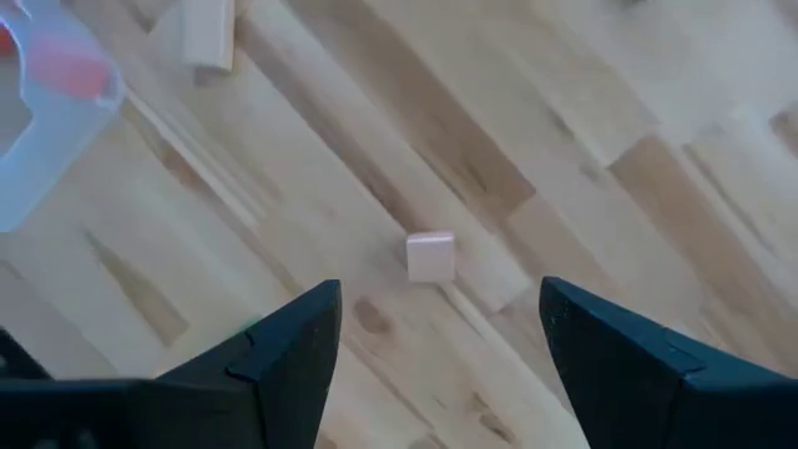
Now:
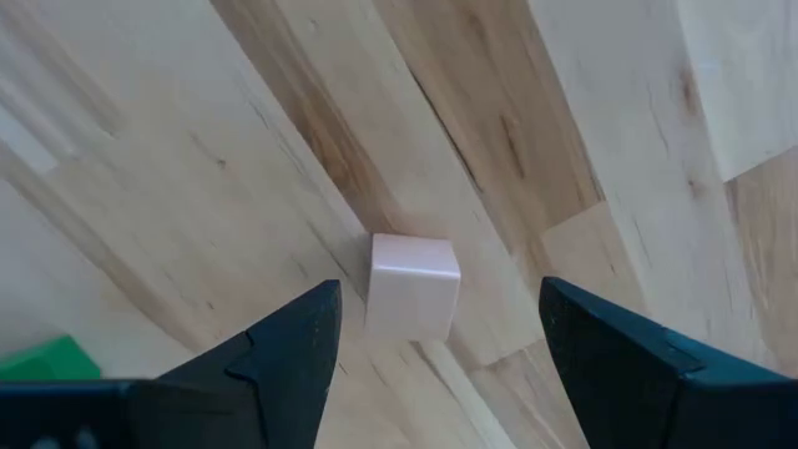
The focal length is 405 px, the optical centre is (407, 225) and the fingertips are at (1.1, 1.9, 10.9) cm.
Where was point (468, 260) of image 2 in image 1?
[466, 240]
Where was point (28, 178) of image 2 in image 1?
[245, 232]
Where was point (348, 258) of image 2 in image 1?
[398, 250]
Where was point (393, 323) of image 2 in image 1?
[422, 278]
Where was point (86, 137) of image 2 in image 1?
[269, 206]
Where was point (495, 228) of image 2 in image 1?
[478, 220]
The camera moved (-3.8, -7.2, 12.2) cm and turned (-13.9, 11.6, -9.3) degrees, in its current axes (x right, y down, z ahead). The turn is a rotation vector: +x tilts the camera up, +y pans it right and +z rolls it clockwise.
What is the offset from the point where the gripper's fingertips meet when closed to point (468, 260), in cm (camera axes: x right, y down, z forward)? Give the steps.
Match in image 1: (466, 240)
Lens distortion: small
With the camera's turn undone = (466, 240) rotated by (13.9, -11.6, 9.3) degrees = (389, 144)
Disparity in y = 144 - 260 = -116 px
Pixels from centre = 144 - 225 = -81 px
Depth = (focal length × move down - pixels from centre × move ahead) / disparity = (405 × (-7.2) - (-81) × 12.2) / (-116) = (-2916 - (-988.2)) / (-116) = -1927.8 / (-116) = 16.6 cm
Right of the camera = (x - centre x) × depth / focal length = (468 - 407) × 16.6 / 405 = 2.5 cm
Down from the camera = (y - centre y) × depth / focal length = (260 - 225) × 16.6 / 405 = 1.4 cm
Offset = (right, down, depth) - fingertips = (2.5, 1.4, 16.6) - (1.1, 1.9, 10.9) = (1.4, -0.5, 5.7) cm
If I closed now, would that point be between the fingertips? no
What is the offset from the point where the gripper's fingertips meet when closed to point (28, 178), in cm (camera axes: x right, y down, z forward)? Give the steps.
Match in image 1: (245, 232)
Lens distortion: small
With the camera's turn undone = (245, 232) rotated by (13.9, -11.6, 9.3) degrees = (142, 89)
Disparity in x = 142 - 28 = 114 px
Pixels from centre = 142 - 407 = -265 px
Depth = (focal length × move right - pixels from centre × move ahead) / disparity = (405 × (-3.8) - (-265) × 12.2) / 114 = (-1539 - (-3233)) / 114 = 1694 / 114 = 14.9 cm
Right of the camera ≈ -14.2 cm
Down from the camera ≈ -1.7 cm
Offset = (right, down, depth) - fingertips = (-14.2, -1.7, 14.9) - (1.1, 1.9, 10.9) = (-15.3, -3.6, 4.0) cm
If I closed now, would that point be between the fingertips? no
